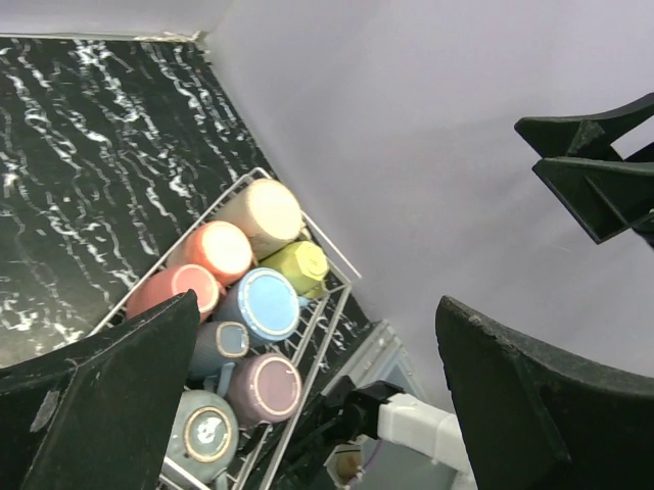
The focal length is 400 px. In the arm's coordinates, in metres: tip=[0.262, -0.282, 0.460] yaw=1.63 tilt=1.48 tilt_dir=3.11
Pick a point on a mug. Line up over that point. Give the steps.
Mug: pixel (262, 301)
Going straight down, the gripper lands at: (31, 428)
Gap right in the image ≈ 0.185 m
Gap up in the image ≈ 0.163 m
Image right, in the arm's axes = (cos(yaw), sin(yaw)) = (cos(1.63), sin(1.63)) = (-0.059, 0.998)
Image up, in the arm's axes = (-sin(yaw), cos(yaw)) = (-0.998, -0.059)
Move = gap right × image right + gap up × image up = 0.185 × (-0.059, 0.998) + 0.163 × (-0.998, -0.059) = (-0.174, 0.175) m
Target = tip + move = (0.262, -0.282) + (-0.174, 0.175) = (0.088, -0.107) m
Length of the move = √((-0.174)² + 0.175²) = 0.247 m
Lined up before moving (within 0.02 m)? 0.247 ≥ 0.02, so no
